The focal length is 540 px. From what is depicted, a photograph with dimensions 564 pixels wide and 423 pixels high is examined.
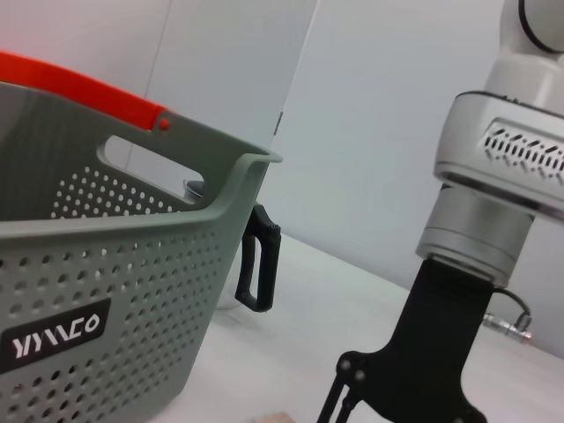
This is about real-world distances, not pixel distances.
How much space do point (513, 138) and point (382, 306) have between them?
1.695 feet

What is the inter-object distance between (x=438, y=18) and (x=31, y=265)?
2.669 feet

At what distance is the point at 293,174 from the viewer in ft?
3.227

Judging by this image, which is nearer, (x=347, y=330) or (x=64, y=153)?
(x=64, y=153)

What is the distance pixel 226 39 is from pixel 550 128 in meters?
0.528

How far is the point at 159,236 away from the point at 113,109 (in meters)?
0.216

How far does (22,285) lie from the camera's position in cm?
21.2

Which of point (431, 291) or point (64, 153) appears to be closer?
point (431, 291)

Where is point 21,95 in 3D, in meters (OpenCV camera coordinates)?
(-0.211, -0.099, 0.450)

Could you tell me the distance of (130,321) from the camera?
287 mm

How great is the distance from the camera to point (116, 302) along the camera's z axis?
268 mm

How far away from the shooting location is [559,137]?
0.886ft

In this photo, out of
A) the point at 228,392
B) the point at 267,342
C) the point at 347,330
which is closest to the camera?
the point at 228,392

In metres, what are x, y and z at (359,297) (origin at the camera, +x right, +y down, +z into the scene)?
(0.120, 0.119, 0.774)

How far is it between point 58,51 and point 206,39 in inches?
9.00

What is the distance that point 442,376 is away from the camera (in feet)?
1.006

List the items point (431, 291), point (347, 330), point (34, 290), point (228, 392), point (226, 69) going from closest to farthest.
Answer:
point (34, 290) → point (431, 291) → point (228, 392) → point (347, 330) → point (226, 69)

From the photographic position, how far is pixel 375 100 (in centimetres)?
91.4

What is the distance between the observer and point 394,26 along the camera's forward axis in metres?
0.892

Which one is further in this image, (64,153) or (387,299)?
(387,299)

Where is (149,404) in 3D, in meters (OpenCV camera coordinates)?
(-0.082, 0.122, 0.347)

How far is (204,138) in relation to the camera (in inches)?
16.33

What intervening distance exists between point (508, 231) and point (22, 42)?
1.340 ft
